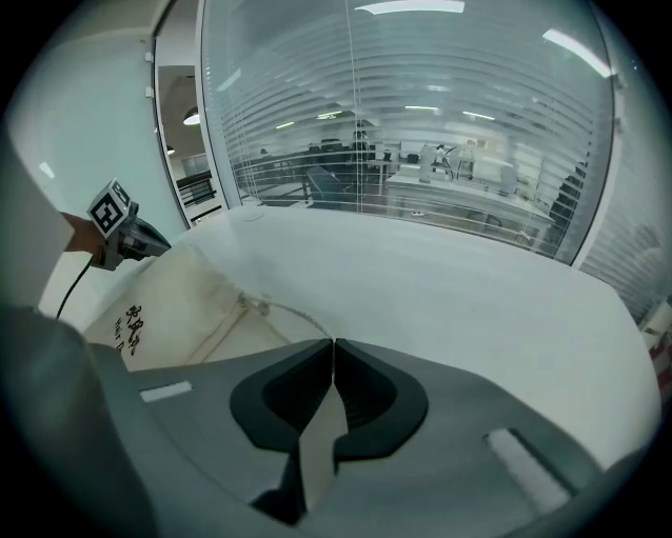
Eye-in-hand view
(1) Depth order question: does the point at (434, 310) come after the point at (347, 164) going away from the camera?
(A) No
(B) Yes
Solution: A
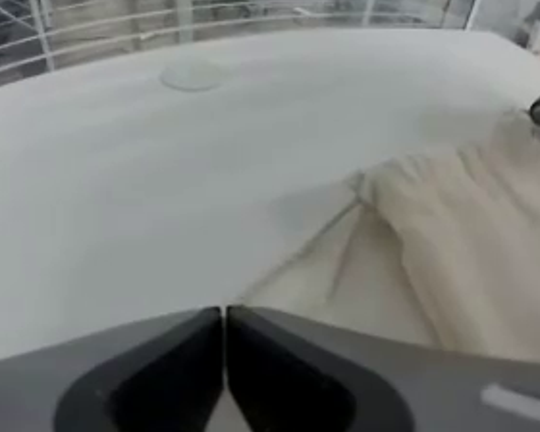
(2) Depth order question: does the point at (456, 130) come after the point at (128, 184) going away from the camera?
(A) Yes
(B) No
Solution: A
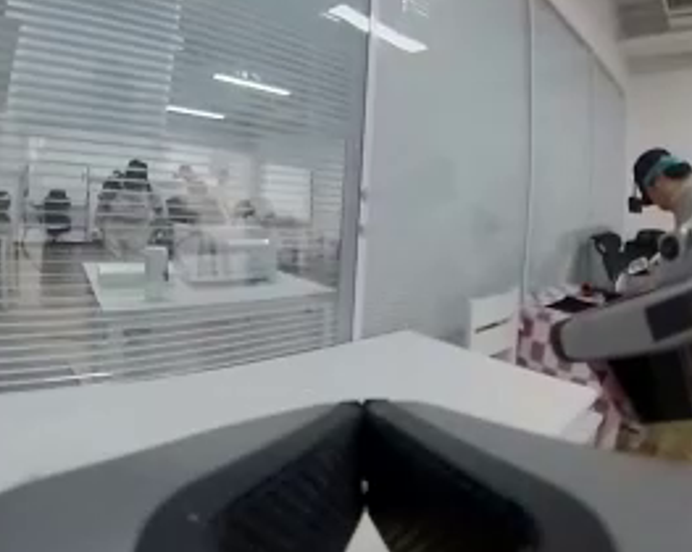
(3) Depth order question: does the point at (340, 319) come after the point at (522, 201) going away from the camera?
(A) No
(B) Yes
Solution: A
